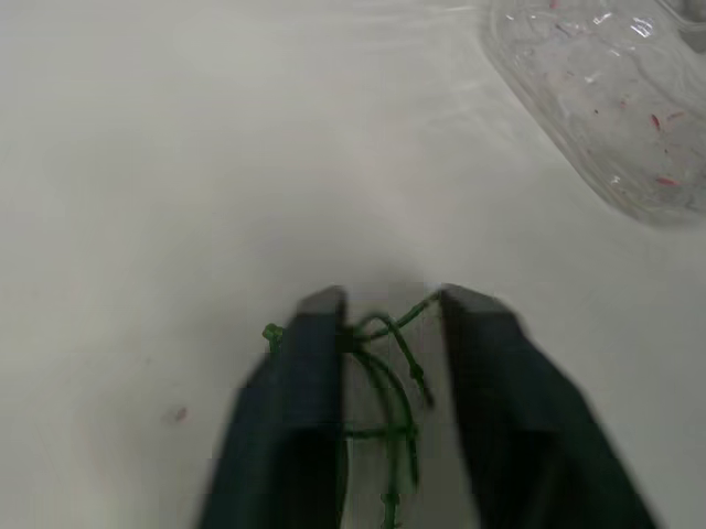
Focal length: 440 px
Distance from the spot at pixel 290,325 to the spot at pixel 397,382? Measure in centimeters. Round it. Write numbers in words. Four centimetres
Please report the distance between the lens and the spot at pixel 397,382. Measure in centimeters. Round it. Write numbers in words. Ten centimetres
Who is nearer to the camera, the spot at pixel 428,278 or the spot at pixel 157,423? The spot at pixel 157,423
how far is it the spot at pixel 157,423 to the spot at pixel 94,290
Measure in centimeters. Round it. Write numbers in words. Four centimetres
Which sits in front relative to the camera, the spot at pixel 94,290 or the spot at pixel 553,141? The spot at pixel 94,290
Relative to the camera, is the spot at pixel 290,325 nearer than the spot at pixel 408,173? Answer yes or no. Yes
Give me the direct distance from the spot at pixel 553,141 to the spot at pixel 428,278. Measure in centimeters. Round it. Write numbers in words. Eleven centimetres
